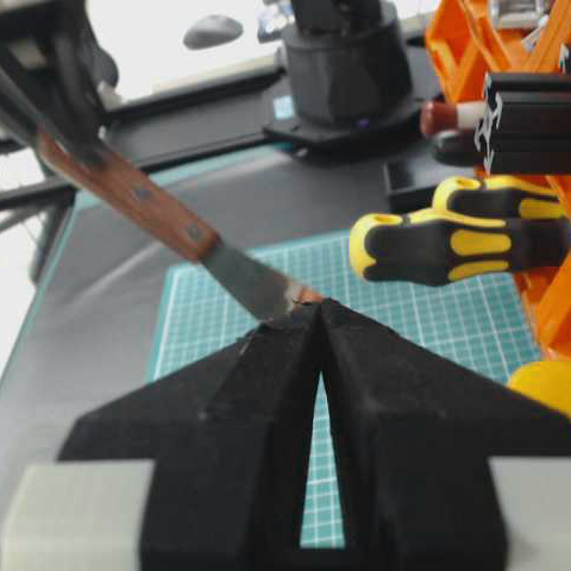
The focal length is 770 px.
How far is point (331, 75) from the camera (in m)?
0.69
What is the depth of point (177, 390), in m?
0.09
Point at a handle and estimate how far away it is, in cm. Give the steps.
Location: (428, 246)
Endpoints: (461, 215), (461, 278)
Apparent size = 278 - 215 = 63 px
Actual size ≈ 2.5 cm
Depth = focal length × actual size / apparent size = 770 × 2.5 / 63 = 30.6 cm
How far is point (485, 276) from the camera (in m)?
0.55
